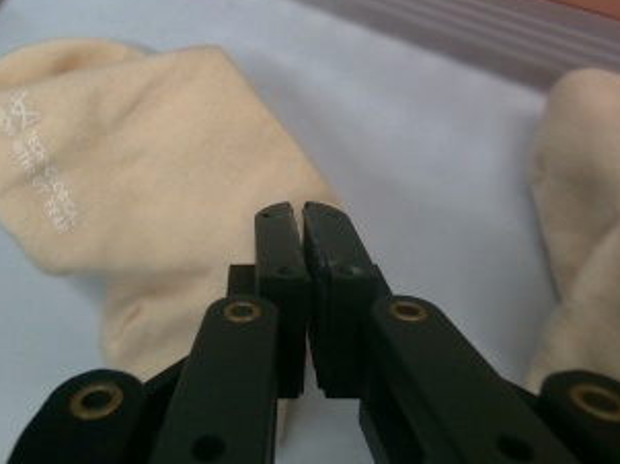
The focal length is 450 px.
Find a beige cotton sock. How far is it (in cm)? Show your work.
Location: (128, 152)
Edges: (30, 255), (249, 89)
Apparent size = √((249 − 30)² + (255 − 89)²) = 275 px
Real size ≈ 7.2 cm
Depth = focal length × real size ÷ apparent size = 450 × 7.2 ÷ 275 = 11.8 cm
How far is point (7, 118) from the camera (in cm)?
12.6
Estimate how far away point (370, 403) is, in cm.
7.4
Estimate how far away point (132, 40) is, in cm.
18.5
